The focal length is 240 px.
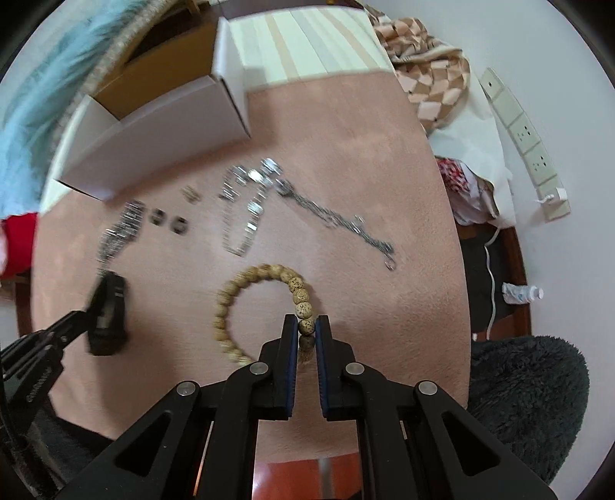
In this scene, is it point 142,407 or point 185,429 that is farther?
point 142,407

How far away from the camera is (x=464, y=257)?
553 millimetres

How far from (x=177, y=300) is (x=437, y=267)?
7.62 inches

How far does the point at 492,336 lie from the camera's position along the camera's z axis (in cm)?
51.3

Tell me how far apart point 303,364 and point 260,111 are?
207 millimetres

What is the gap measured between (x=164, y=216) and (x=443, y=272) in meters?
0.22

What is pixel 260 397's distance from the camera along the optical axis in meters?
0.07

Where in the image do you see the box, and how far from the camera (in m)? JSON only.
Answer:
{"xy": [161, 127], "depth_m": 0.127}

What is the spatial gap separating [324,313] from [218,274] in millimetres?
79

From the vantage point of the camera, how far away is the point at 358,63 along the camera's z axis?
181 millimetres

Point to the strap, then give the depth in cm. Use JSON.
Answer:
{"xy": [107, 319], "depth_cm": 14.0}

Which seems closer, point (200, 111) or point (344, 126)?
point (200, 111)

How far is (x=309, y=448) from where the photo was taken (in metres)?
0.14

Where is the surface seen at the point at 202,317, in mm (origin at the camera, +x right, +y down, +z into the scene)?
(-74, 40, 157)

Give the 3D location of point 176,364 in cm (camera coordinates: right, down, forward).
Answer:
(-10.1, 8.0, 15.3)

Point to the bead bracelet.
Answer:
(261,304)

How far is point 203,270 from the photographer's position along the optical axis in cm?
16.1

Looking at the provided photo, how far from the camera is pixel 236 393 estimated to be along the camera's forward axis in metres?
0.06

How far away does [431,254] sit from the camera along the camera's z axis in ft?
0.50
